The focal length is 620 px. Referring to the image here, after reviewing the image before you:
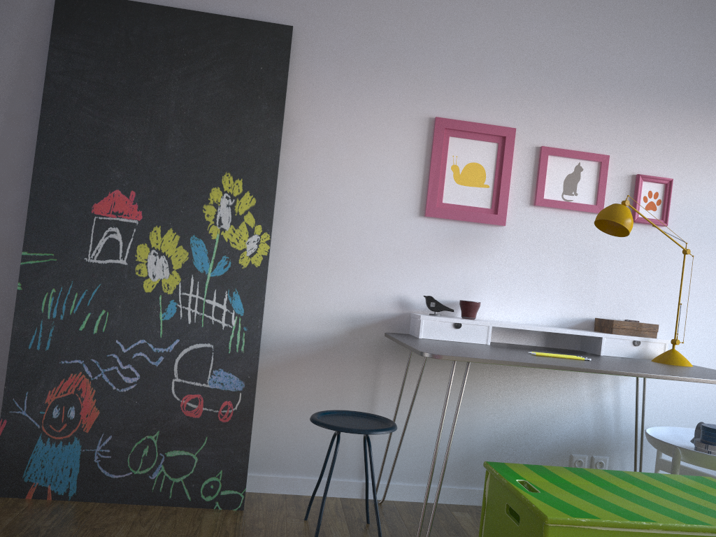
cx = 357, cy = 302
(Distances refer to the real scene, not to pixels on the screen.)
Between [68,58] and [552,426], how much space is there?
8.59 feet

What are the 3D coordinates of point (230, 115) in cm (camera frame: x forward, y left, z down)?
(257, 53, -77)

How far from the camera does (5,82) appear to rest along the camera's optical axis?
2523 millimetres

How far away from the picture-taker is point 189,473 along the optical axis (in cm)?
246

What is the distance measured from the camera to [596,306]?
288 cm

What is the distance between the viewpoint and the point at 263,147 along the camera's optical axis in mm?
2579

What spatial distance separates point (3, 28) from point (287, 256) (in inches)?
57.6

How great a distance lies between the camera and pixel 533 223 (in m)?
2.83

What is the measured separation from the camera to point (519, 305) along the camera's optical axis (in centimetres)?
283

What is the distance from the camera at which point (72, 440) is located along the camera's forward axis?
2.41m

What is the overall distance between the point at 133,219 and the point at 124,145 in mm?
308

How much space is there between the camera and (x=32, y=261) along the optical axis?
2428mm

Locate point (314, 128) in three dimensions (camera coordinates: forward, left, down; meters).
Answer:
(2.69, 0.19, -0.76)

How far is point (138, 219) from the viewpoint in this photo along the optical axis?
249 cm

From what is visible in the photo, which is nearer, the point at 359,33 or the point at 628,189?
the point at 359,33

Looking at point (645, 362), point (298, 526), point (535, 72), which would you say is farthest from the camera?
point (535, 72)

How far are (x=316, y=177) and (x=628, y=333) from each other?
1525 millimetres

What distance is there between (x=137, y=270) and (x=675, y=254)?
243 cm

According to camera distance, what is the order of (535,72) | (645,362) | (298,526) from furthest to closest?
(535,72) → (645,362) → (298,526)

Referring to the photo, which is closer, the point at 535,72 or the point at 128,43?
the point at 128,43

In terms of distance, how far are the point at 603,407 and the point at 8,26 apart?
3.06 meters

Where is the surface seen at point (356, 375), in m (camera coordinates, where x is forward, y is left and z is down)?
(2.75, 0.01, 0.33)
